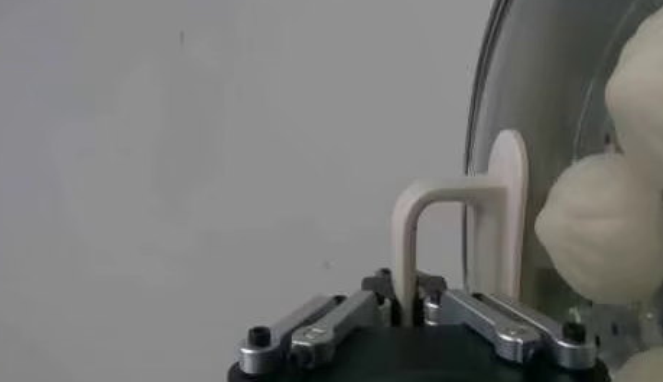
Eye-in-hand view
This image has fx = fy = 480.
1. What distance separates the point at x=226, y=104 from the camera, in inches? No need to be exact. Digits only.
18
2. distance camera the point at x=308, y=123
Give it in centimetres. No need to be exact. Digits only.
47
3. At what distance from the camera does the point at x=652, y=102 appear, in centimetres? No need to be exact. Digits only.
15
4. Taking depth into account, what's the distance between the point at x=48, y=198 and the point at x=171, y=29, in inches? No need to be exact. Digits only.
8
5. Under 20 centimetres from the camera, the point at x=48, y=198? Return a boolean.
false
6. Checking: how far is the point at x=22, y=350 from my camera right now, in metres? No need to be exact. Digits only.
0.52
